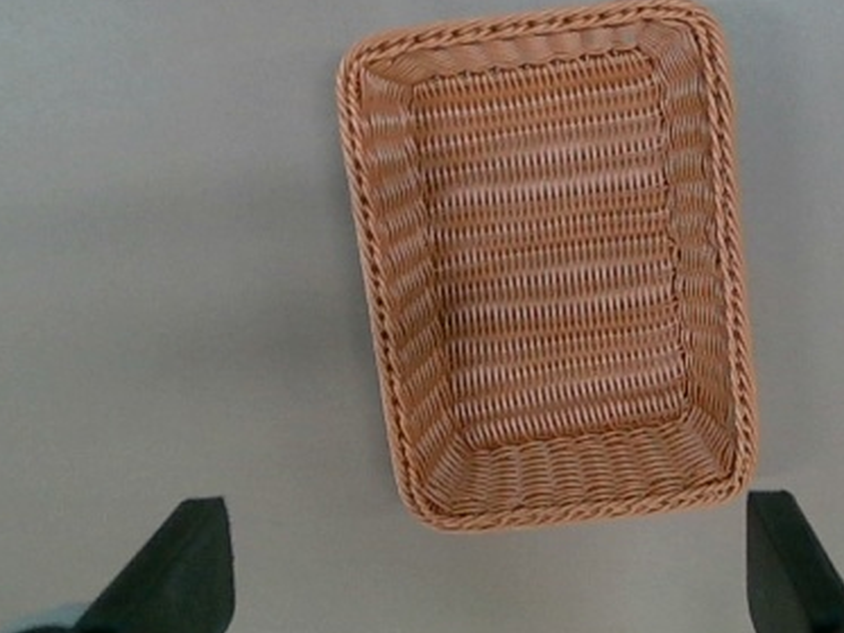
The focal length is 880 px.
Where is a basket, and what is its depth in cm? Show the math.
Pixel: (539, 159)
Endpoints: (523, 15), (588, 519)
Apparent size = √((588 - 523)² + (519 - 15)²) = 508 px
True size ≈ 33.8 cm
Depth = focal length × true size / apparent size = 880 × 33.8 / 508 = 58.6 cm
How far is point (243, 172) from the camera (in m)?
0.611
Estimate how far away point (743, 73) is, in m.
0.592
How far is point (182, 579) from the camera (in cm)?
12.8
